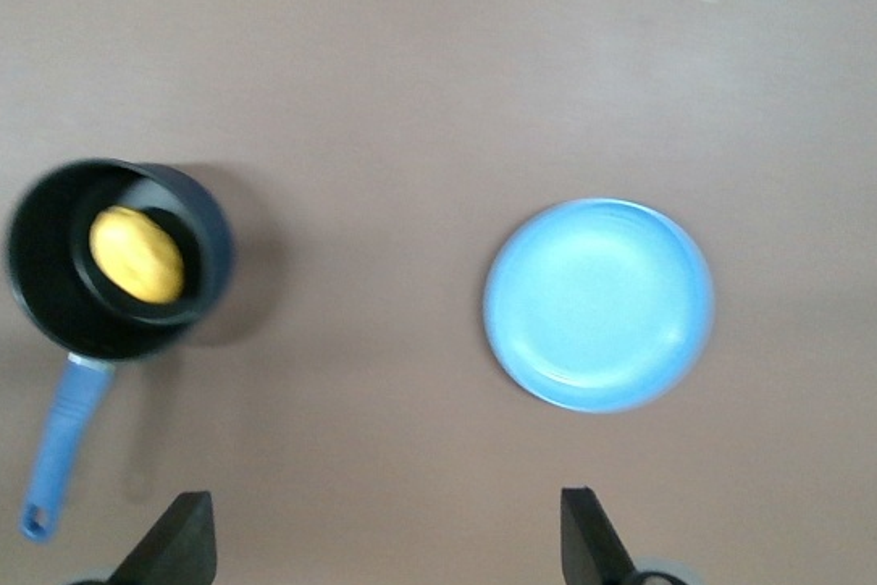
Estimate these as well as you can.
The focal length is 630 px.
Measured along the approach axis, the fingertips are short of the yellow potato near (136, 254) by 37 cm.
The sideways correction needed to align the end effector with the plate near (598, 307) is 17 cm to the right.
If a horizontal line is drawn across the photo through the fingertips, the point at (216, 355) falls above it.
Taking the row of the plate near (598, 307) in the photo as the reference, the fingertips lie below it.
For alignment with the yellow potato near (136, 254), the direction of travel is left.
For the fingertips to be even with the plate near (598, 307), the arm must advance 41 cm.
